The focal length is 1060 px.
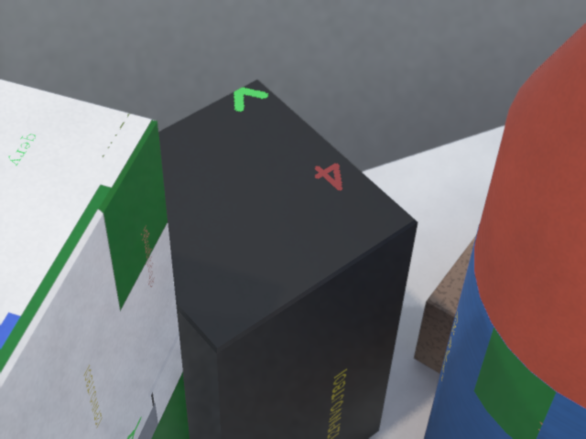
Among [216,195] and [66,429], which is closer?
[66,429]

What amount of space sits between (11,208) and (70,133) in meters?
0.019

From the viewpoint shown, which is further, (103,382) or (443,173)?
(443,173)

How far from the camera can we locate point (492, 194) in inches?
8.38

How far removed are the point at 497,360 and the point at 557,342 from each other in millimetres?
24

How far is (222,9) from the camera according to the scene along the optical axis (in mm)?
768

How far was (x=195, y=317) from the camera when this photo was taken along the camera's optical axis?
0.259 m

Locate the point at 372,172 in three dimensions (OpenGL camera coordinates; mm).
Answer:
(33, 20, -448)

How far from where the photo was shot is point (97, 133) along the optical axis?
19.1 centimetres

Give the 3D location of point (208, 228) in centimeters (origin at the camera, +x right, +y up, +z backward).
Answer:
(-2.2, -0.2, -27.7)

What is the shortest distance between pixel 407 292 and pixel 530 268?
213 mm

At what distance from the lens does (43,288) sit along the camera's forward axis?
169mm

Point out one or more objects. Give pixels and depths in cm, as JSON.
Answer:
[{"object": "box", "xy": [280, 274], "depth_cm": 26.8}]

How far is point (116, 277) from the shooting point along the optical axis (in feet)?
0.641

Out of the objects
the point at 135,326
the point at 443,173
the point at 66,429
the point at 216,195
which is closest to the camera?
the point at 66,429

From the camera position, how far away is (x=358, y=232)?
277 mm

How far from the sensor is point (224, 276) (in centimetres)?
26.7

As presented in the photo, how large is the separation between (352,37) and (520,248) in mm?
666
